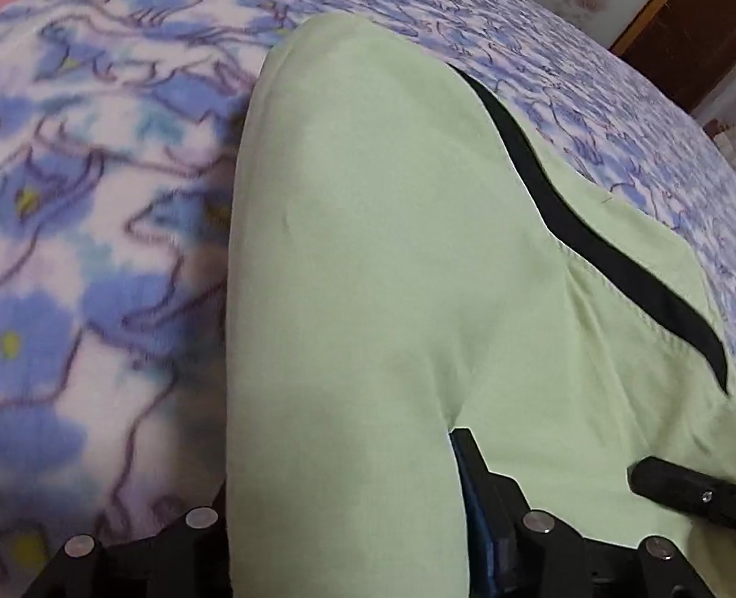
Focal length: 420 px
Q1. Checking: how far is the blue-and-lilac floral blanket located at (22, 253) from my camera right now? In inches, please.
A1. The depth is 4.9 in.

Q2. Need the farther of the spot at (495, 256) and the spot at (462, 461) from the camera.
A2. The spot at (495, 256) is more distant.

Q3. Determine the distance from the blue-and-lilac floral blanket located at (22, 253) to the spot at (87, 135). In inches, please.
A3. ~2.8 in

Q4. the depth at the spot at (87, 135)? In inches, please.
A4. Looks like 6.3 in.

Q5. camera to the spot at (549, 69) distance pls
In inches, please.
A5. Somewhere near 17.5 in.

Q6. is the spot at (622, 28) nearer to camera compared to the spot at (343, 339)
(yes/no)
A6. No.

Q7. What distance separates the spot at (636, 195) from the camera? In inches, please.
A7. About 12.8 in.

